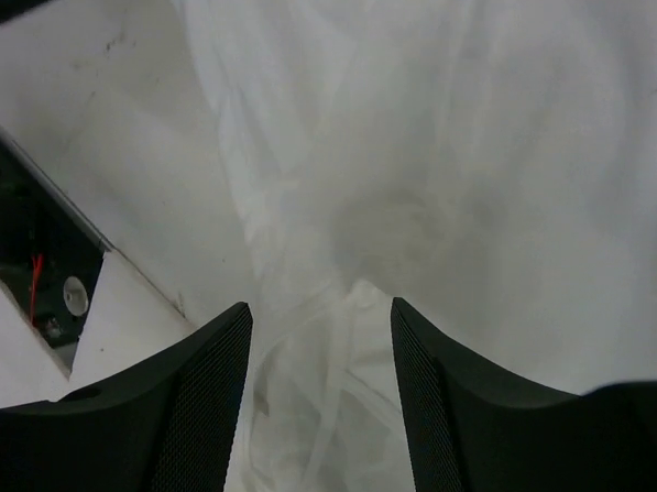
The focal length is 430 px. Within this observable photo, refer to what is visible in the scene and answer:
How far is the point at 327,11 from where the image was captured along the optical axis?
0.201 metres

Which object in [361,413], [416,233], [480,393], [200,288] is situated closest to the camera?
[480,393]

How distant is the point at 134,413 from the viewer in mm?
65

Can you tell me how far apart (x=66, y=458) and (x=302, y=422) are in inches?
7.63

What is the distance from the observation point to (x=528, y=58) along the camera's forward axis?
16.0 centimetres

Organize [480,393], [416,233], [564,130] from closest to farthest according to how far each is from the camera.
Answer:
1. [480,393]
2. [564,130]
3. [416,233]

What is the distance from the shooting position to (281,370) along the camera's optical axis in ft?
0.773

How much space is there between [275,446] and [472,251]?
0.501ft

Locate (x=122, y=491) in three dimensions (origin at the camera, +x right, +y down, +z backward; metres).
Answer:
(-0.031, 0.037, -0.064)

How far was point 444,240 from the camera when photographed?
0.601 ft

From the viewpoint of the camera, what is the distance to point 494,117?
0.552 feet

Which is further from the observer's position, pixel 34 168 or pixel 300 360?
pixel 34 168

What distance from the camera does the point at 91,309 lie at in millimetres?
312

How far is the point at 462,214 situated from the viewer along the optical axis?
7.02 inches

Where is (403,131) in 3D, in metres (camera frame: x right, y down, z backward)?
(0.032, -0.050, -0.188)

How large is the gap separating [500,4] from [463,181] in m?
0.067

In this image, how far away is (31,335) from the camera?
1.202 feet

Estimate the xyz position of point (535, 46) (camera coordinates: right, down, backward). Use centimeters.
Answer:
(7.7, -7.4, -15.9)

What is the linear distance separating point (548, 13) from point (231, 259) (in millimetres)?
187

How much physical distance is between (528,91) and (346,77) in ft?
0.261

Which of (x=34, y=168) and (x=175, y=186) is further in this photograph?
(x=34, y=168)

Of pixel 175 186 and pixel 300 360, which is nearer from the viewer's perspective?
pixel 300 360

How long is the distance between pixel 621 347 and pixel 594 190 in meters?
0.058
